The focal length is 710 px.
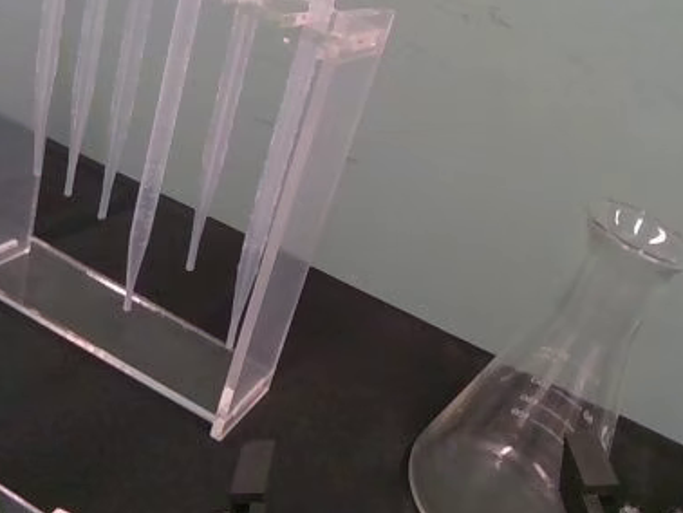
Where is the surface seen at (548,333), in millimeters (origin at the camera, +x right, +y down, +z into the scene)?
(79, 29, 270)

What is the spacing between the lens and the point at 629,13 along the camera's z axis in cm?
56.1

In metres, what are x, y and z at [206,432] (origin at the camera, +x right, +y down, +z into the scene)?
(-0.057, 0.075, 0.314)

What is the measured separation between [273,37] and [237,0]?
1.433 feet

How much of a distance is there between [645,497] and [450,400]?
0.109 m

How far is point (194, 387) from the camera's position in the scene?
0.328 m

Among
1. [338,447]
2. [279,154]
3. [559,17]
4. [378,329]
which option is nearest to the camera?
[279,154]

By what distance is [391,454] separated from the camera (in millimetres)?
336

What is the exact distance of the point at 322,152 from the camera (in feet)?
0.884

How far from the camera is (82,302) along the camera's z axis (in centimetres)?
35.4

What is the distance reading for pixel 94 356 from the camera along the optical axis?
332mm

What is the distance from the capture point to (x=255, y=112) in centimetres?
69.8

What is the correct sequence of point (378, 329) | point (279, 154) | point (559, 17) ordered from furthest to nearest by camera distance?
1. point (559, 17)
2. point (378, 329)
3. point (279, 154)

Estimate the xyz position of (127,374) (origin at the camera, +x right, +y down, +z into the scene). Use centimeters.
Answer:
(-9.6, 5.3, 32.8)

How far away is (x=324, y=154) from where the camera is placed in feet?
0.890

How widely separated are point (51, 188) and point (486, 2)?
15.27 inches

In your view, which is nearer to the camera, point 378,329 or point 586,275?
point 586,275

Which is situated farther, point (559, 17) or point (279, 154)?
point (559, 17)

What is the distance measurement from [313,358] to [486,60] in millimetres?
361

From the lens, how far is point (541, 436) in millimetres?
266

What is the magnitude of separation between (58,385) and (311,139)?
0.157m

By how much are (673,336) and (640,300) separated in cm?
44.1

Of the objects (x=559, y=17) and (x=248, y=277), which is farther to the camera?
(x=559, y=17)
